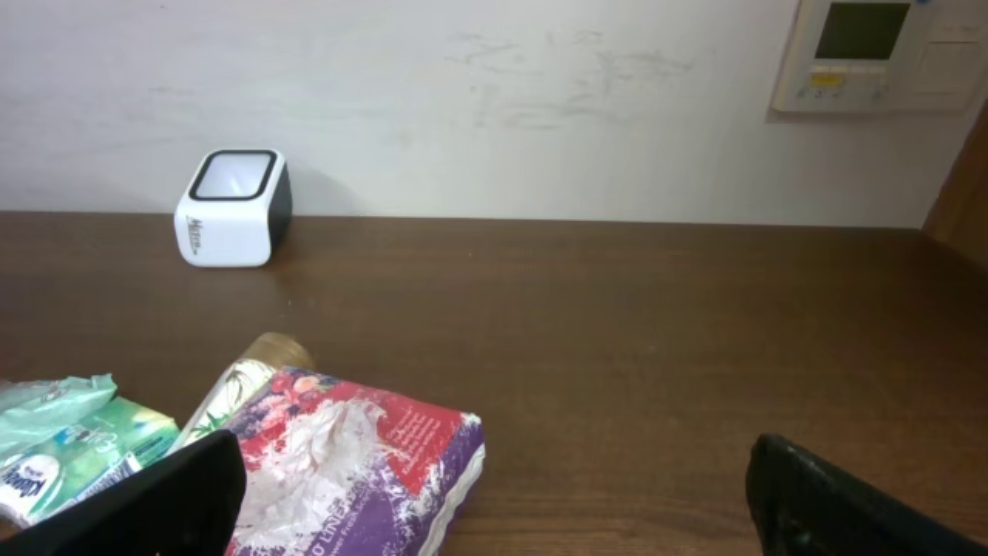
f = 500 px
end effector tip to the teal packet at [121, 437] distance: 27.0 cm
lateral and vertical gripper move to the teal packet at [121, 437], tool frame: 20.0 cm to the left; 12.0 cm down
